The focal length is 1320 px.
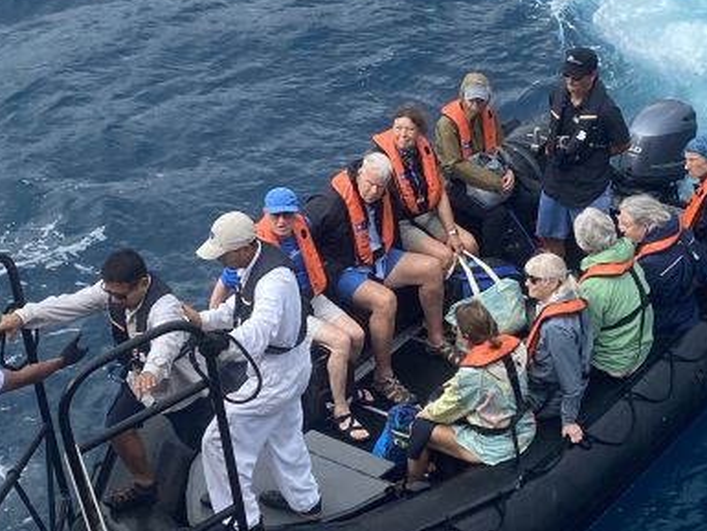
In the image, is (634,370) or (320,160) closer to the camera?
(634,370)

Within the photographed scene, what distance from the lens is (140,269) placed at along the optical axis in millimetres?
7273

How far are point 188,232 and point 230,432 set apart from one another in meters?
5.54

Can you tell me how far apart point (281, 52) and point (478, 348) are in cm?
799

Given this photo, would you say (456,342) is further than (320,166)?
No

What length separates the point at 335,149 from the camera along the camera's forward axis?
13661 mm

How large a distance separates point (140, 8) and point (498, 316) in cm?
880

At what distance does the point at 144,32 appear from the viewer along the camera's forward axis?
15.9 m

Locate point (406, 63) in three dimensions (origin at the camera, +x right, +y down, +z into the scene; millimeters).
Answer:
(605, -2291, 14957)

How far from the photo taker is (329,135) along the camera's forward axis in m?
13.9

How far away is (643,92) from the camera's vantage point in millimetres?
13931

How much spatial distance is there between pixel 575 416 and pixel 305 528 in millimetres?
1953

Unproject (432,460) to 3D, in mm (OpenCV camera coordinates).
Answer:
(524, 1291, 8727)

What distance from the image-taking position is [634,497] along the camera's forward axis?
938 cm

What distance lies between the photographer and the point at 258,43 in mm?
15570

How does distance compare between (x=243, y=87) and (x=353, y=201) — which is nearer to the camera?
(x=353, y=201)

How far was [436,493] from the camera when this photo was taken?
27.7ft

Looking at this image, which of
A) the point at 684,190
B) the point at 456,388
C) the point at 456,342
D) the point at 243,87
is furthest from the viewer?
the point at 243,87

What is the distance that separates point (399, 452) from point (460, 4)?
8460mm

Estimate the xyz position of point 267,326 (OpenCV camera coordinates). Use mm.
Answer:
(-461, 324, 7063)

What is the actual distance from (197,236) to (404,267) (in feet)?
12.3

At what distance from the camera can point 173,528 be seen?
8162mm

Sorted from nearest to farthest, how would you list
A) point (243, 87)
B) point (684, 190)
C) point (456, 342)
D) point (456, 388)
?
point (456, 388) → point (456, 342) → point (684, 190) → point (243, 87)
